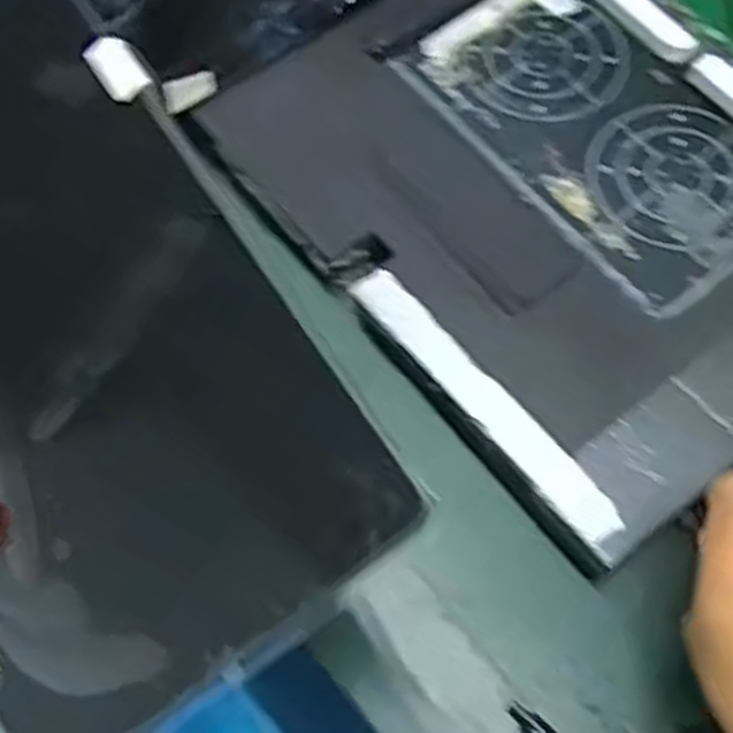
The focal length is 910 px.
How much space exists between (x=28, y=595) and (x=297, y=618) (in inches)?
3.91

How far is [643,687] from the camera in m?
0.400

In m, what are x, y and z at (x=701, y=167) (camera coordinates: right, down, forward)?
(0.174, -0.102, 0.478)

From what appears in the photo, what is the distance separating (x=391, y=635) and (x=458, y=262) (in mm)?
188

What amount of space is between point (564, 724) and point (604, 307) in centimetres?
20.0

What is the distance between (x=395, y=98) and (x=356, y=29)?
0.048 metres

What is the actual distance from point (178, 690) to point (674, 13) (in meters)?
0.445

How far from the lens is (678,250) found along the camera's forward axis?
1.504 feet

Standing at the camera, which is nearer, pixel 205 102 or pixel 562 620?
pixel 562 620

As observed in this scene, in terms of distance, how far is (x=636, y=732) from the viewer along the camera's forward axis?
391mm

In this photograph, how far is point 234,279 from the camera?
0.310 metres

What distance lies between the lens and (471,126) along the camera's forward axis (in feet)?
1.634

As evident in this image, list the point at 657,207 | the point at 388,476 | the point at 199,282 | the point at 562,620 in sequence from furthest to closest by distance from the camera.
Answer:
the point at 657,207 > the point at 562,620 > the point at 199,282 > the point at 388,476

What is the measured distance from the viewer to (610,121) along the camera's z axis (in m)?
0.496

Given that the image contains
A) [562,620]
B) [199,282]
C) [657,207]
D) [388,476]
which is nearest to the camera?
[388,476]

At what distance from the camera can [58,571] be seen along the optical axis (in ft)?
1.014

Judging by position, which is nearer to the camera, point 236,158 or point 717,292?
point 717,292

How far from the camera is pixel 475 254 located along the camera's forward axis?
467 mm

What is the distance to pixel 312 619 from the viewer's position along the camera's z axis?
282mm

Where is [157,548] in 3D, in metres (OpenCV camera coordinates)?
(-0.070, 0.061, 0.301)

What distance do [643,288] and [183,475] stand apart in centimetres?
25.9

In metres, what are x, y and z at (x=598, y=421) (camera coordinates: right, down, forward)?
(0.110, 0.026, 0.425)

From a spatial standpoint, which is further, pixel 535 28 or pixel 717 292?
pixel 535 28
